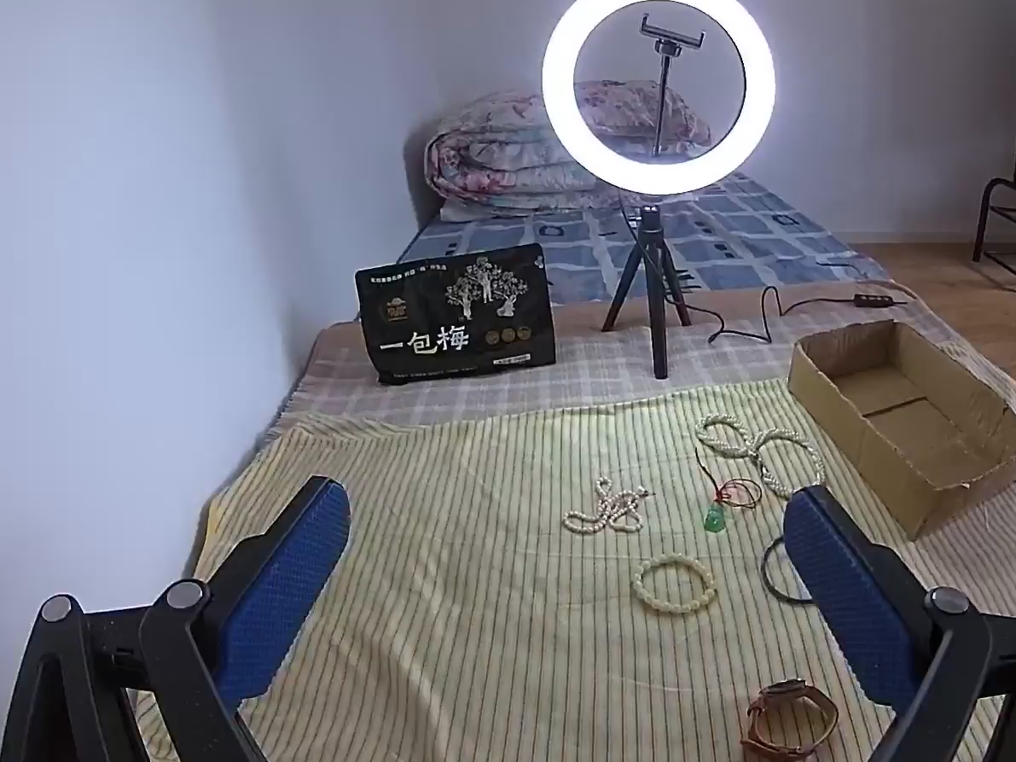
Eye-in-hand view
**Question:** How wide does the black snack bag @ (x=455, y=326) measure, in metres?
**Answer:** 0.145 m

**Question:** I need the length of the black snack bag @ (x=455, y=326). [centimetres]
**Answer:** 23.7 cm

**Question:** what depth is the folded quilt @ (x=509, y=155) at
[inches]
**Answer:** 49.8 in

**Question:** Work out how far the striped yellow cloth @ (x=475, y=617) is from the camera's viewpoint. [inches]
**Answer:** 13.7 in

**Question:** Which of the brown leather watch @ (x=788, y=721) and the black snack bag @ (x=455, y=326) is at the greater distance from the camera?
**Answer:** the black snack bag

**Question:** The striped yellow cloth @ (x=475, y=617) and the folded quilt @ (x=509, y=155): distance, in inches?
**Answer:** 44.6 in

